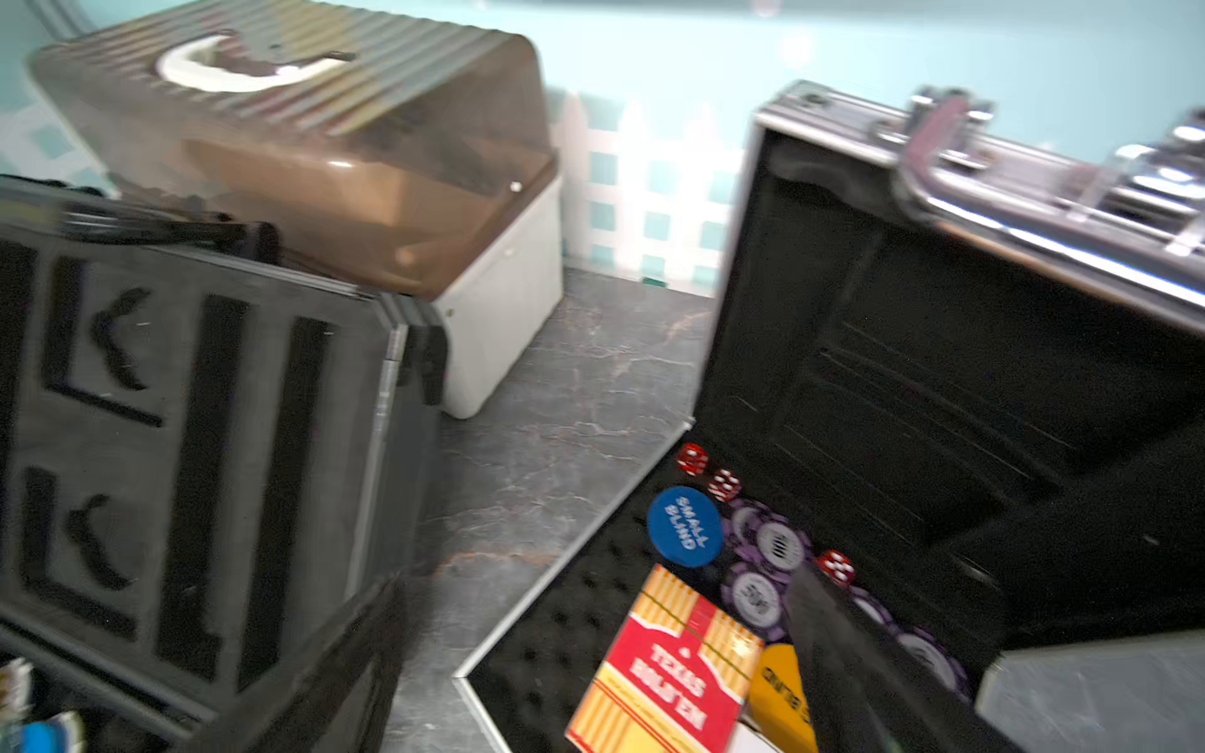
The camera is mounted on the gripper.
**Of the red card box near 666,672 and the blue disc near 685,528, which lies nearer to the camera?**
The red card box

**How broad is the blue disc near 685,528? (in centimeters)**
5.0 centimeters

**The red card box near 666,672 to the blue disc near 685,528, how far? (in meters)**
0.080 meters

